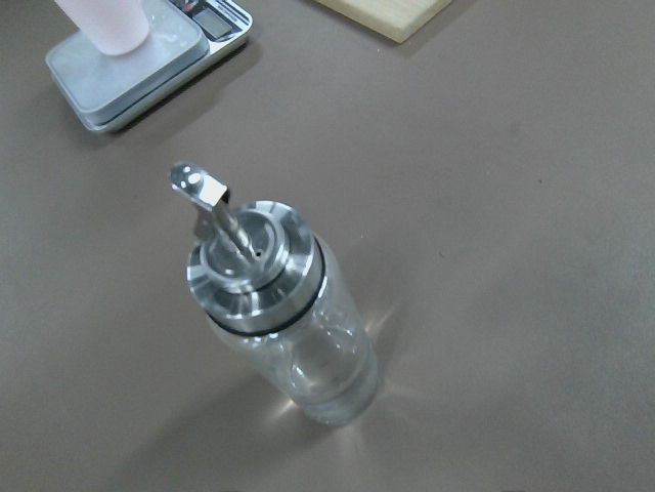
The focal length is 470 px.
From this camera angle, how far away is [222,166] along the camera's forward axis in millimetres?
433

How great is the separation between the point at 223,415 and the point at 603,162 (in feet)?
1.08

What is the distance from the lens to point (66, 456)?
1.082 feet

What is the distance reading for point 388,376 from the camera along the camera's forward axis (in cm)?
31.0

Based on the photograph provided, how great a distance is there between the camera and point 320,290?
0.18 metres

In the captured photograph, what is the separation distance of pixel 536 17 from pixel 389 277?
29.3 centimetres

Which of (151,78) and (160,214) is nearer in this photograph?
(160,214)

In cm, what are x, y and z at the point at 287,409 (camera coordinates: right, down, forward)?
(-2.8, 10.9, 31.3)

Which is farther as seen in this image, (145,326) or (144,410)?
(145,326)

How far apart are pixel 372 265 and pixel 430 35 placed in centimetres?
25.1

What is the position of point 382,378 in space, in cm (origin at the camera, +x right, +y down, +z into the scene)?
(3.5, 8.8, 31.1)

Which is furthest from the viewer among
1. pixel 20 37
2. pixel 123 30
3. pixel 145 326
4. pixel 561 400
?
pixel 20 37

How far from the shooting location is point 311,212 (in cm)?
38.7

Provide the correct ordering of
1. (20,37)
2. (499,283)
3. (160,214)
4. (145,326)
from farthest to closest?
1. (20,37)
2. (160,214)
3. (145,326)
4. (499,283)

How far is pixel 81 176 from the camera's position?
0.47 m

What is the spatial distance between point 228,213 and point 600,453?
0.25 metres

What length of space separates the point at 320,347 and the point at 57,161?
0.41 m

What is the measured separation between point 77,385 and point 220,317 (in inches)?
9.74

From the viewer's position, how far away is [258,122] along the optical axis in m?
0.45

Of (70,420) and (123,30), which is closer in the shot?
(70,420)

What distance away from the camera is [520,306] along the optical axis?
314mm

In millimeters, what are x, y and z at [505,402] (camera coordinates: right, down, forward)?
(107, 96, 288)

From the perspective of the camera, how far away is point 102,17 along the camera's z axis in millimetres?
438
